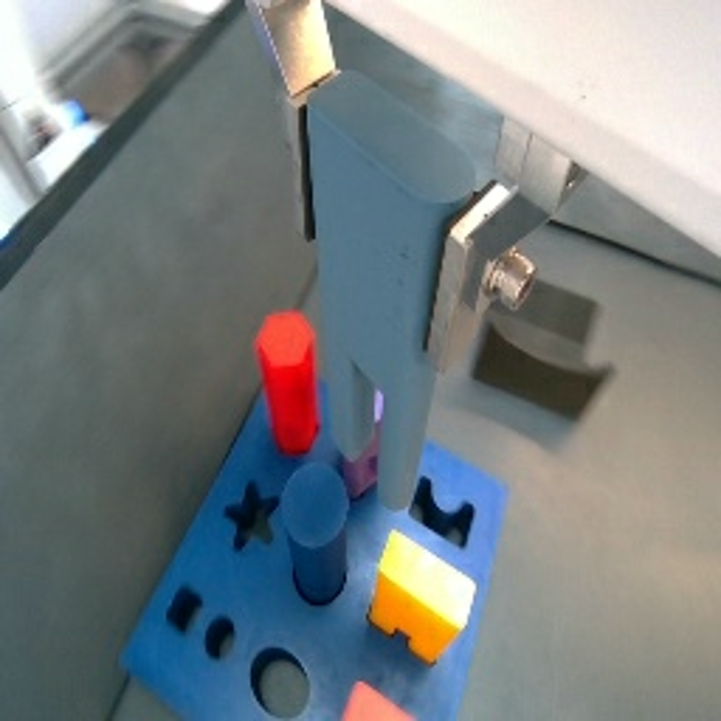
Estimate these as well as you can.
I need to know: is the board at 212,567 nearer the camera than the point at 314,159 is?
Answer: Nope.
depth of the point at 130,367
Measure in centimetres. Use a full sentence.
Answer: The camera sees the point at 130,367 at a depth of 37.7 cm.
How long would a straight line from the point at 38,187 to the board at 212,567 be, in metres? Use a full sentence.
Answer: The point at 38,187 and the board at 212,567 are 0.375 m apart.
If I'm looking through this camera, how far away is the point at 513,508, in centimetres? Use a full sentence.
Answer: The z-distance from the camera to the point at 513,508 is 42.5 cm.
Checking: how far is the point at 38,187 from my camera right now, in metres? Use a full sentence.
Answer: The point at 38,187 appears at a camera distance of 0.475 m.
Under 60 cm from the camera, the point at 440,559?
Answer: Yep.
